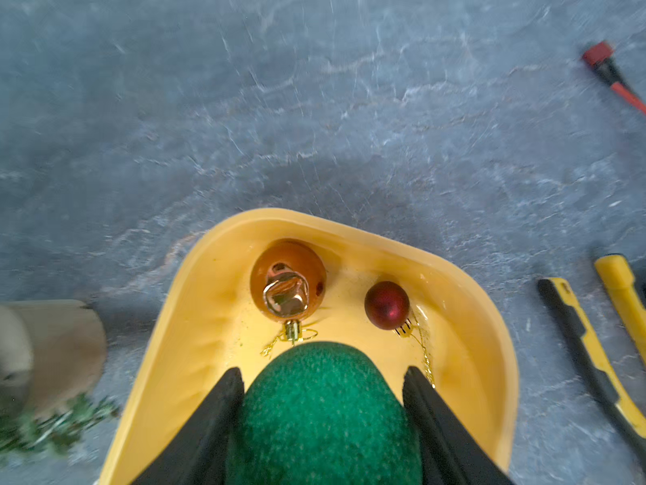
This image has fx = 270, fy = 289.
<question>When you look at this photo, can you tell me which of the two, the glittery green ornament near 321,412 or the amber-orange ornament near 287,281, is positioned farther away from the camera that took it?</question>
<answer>I think the amber-orange ornament.</answer>
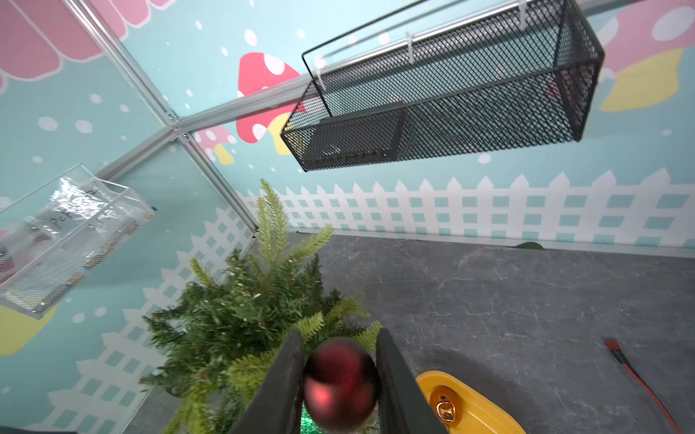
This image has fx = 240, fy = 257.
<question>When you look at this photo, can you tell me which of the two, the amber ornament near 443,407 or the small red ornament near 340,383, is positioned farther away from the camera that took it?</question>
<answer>I think the amber ornament.</answer>
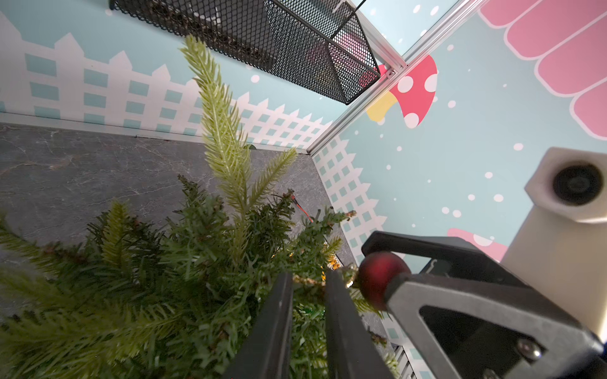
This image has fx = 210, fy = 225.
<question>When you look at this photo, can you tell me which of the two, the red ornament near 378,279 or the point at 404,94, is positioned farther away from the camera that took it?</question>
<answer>I think the point at 404,94.</answer>
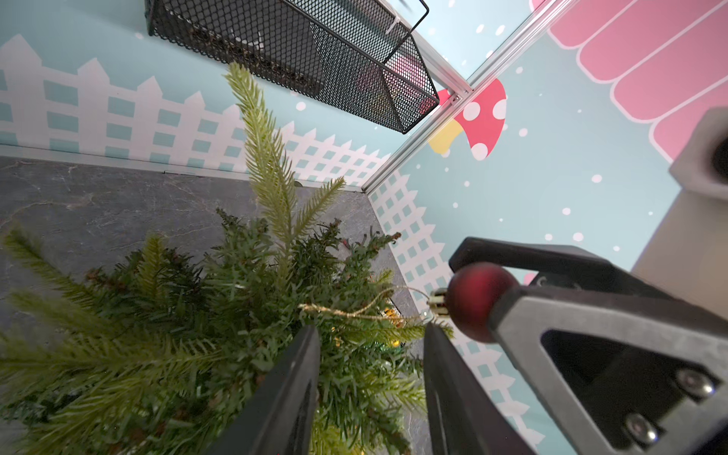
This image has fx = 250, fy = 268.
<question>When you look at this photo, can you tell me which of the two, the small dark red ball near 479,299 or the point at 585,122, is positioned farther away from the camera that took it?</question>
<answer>I think the point at 585,122.</answer>
